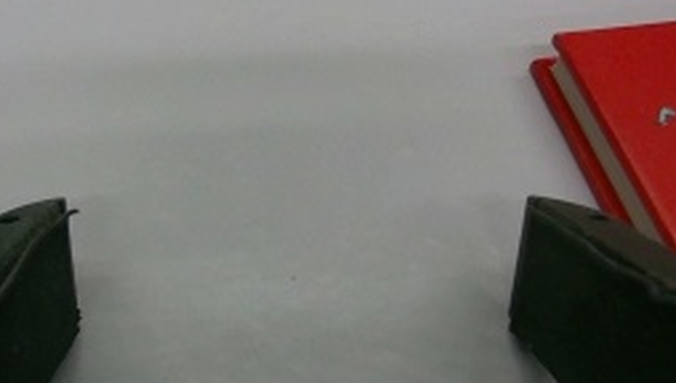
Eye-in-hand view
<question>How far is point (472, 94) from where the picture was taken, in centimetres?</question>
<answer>Roughly 13.3 cm.</answer>
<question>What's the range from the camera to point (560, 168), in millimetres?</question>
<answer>Close to 126 mm.</answer>
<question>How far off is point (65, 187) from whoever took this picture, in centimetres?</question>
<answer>10.8 cm, roughly.</answer>
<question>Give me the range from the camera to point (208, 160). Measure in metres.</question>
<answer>About 0.115 m from the camera.</answer>
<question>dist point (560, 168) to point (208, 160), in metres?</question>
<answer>My estimate is 0.072 m.</answer>
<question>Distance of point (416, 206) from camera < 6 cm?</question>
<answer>no</answer>
